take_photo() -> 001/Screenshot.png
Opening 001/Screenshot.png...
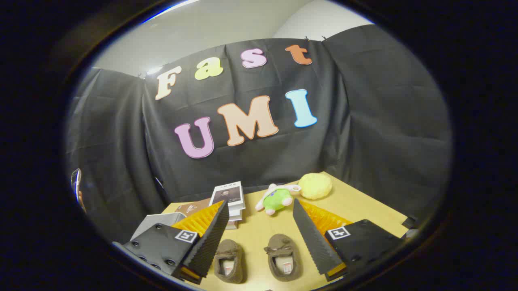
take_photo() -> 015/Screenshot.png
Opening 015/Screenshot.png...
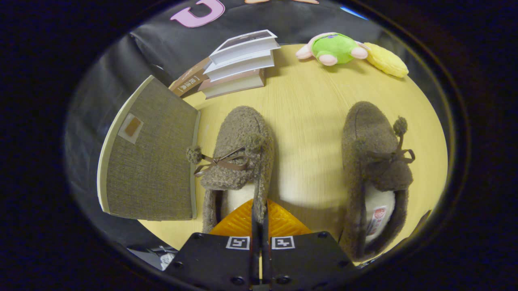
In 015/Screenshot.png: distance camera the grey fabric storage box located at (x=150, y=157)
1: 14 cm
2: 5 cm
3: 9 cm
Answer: 1
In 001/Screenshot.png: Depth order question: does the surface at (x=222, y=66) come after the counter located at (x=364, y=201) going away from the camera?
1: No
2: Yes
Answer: 2
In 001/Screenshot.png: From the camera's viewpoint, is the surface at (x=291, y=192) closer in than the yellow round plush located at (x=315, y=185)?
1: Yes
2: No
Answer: 2
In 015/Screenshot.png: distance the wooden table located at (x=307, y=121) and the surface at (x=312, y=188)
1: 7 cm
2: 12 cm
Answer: 2
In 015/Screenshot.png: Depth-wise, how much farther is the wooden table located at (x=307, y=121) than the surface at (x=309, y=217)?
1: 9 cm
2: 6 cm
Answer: 2
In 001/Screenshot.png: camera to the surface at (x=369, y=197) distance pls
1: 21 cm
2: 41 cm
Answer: 2
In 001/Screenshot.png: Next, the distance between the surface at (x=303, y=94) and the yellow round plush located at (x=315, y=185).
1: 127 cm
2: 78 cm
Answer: 2
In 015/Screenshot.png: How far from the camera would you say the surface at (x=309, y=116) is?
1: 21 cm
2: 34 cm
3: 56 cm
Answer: 1
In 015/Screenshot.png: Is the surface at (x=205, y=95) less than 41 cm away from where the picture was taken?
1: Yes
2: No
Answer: 1
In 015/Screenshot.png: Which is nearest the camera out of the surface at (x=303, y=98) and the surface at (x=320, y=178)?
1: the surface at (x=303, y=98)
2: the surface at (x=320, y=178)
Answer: 2
